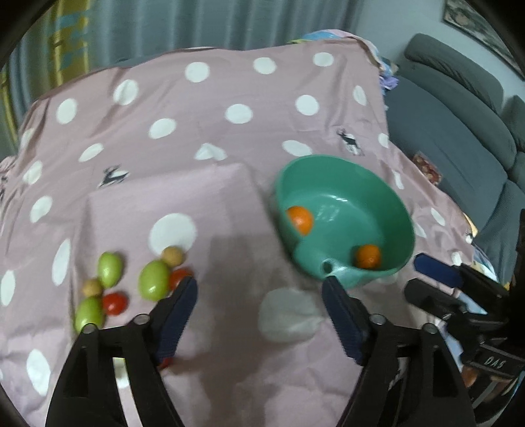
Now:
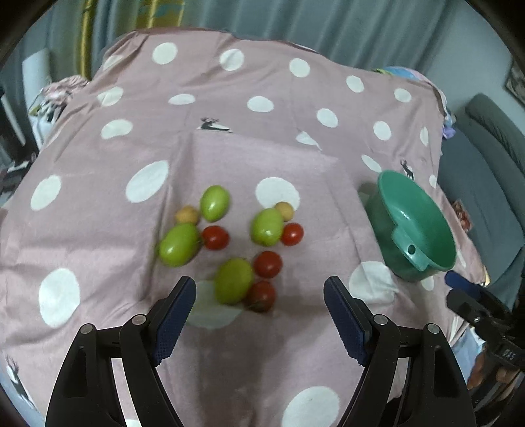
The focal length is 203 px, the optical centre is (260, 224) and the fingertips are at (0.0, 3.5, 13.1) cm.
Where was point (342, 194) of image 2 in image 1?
[242, 210]
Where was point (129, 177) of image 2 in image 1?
[52, 260]
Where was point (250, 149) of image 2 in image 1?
[140, 193]
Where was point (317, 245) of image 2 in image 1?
[213, 284]
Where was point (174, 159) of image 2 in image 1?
[74, 234]
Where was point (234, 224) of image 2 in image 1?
[132, 283]
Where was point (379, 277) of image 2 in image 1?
[291, 307]
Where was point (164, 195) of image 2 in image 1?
[70, 277]
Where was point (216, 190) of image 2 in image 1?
[106, 257]
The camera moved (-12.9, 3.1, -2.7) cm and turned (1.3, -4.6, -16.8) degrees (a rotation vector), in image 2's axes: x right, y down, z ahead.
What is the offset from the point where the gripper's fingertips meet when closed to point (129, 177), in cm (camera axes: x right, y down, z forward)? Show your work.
Match in image 1: (52, 260)
Lens distortion: too large to triangulate
Depth: about 23.4 cm
Right of the camera: about -18.3 cm
Down from the camera: about -6.5 cm
Offset = (right, down, depth) - fingertips = (-18.3, -6.5, 23.4) - (0.0, 3.5, 13.1) = (-18.3, -10.0, 10.3) cm
Between the fingers? no
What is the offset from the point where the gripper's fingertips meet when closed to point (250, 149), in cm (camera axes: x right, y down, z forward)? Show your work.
Match in image 1: (140, 193)
Lens distortion: too large to triangulate
Depth: about 31.4 cm
Right of the camera: about -1.6 cm
Down from the camera: about -12.1 cm
Offset = (right, down, depth) - fingertips = (-1.6, -12.1, 31.4) - (0.0, 3.5, 13.1) = (-1.6, -15.6, 18.3) cm
Between the fingers? no
